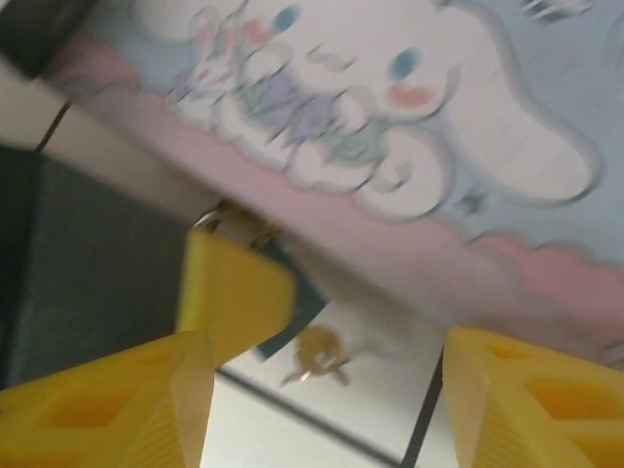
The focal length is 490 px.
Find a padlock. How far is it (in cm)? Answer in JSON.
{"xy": [314, 350], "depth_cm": 17.3}
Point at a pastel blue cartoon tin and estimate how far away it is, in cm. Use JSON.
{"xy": [564, 9], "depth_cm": 11.5}
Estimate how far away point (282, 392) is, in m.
0.17
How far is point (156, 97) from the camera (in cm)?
13.1
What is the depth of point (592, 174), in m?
0.10
